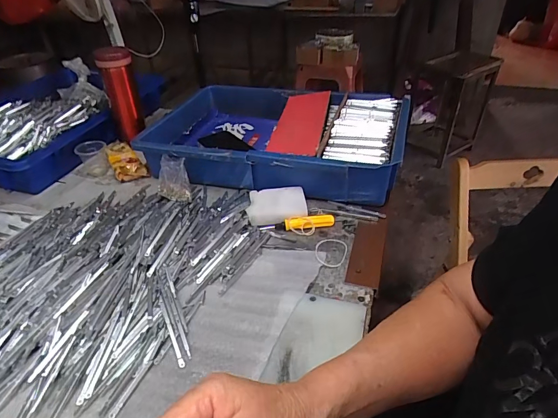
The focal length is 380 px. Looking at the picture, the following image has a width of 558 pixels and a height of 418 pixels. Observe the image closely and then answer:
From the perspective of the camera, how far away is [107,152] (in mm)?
682

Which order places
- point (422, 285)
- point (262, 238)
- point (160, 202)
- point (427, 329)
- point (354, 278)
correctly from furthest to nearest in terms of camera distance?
point (422, 285), point (160, 202), point (262, 238), point (354, 278), point (427, 329)

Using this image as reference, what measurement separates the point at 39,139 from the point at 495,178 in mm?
864

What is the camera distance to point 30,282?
416 millimetres

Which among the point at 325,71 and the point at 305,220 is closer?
the point at 305,220

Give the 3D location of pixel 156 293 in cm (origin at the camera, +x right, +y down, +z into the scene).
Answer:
(-14.0, 9.7, 43.0)

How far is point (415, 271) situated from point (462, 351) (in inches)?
38.60

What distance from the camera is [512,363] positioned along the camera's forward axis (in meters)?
0.237

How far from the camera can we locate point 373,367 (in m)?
0.287

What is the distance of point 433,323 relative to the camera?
1.026 ft

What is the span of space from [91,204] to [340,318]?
408 mm

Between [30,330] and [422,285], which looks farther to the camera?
[422,285]

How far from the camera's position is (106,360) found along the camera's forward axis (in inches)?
14.39

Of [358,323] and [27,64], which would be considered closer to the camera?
[358,323]

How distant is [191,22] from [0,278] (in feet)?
4.920

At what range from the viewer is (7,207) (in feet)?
1.931

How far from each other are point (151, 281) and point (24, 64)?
2.201m

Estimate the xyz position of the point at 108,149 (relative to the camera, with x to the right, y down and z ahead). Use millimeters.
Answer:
(-309, -109, 681)

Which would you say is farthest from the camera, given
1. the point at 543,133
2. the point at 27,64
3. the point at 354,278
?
the point at 27,64

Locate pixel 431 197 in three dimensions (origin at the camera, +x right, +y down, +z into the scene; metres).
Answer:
(0.641, -0.048, 1.586)

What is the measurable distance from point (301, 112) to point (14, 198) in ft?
1.656

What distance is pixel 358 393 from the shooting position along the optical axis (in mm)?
275

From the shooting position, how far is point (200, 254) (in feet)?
1.542
